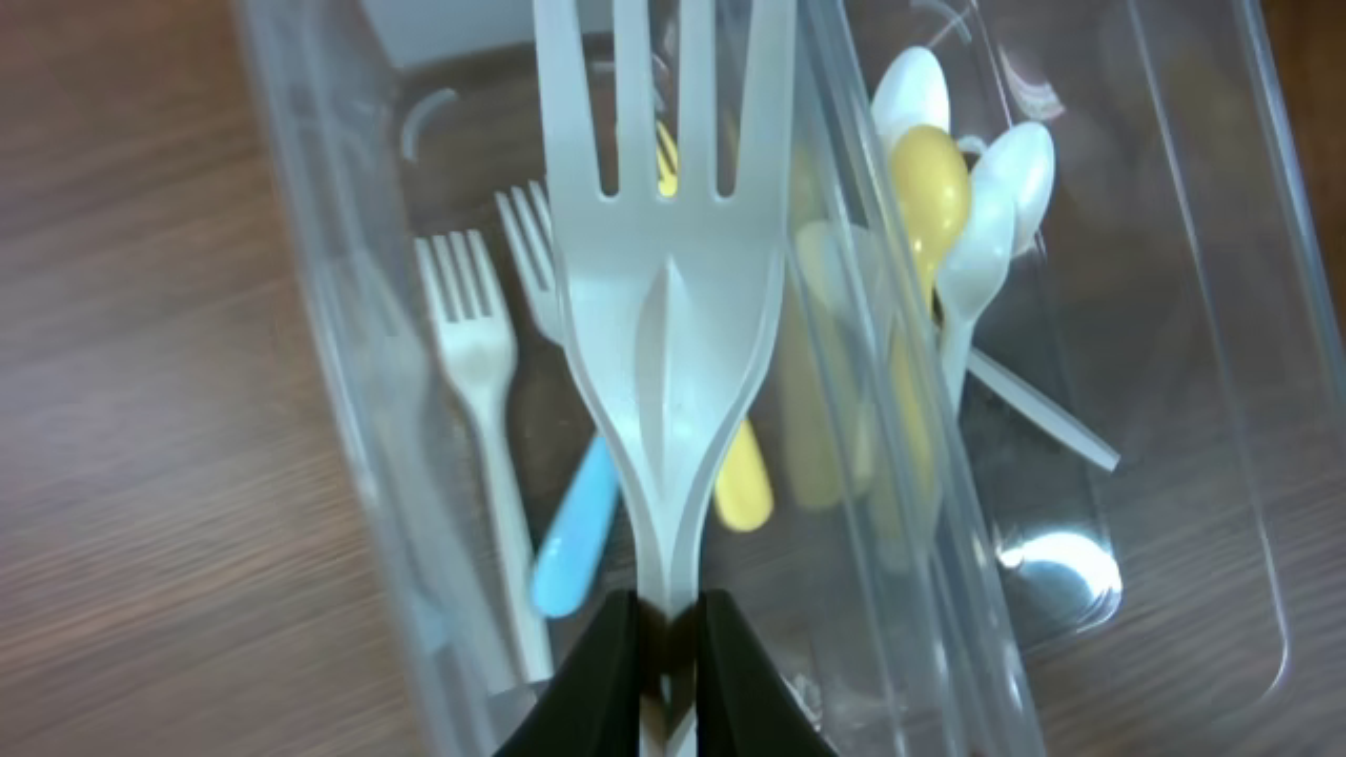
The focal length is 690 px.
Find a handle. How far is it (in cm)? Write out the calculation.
Position in the image: (577, 535)
Opposite edges: (554, 519), (606, 536)
Span in pixels = √((606 − 554)² + (536 − 519)²) = 55 px
Physical span ≈ 2.0 cm
Depth = focal length × physical span / span in pixels = 690 × 2.0 / 55 = 25.1 cm
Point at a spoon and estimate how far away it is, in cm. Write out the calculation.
Position in the image: (974, 272)
Opposite edges: (940, 365), (1004, 187)
Span in pixels = √((1004 − 940)² + (365 − 187)²) = 189 px
Physical span ≈ 7.6 cm
Depth = focal length × physical span / span in pixels = 690 × 7.6 / 189 = 27.7 cm
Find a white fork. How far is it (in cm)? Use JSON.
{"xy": [470, 314], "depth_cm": 25.8}
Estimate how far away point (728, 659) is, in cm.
7.1
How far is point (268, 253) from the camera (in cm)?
24.7
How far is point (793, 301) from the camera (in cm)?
27.5
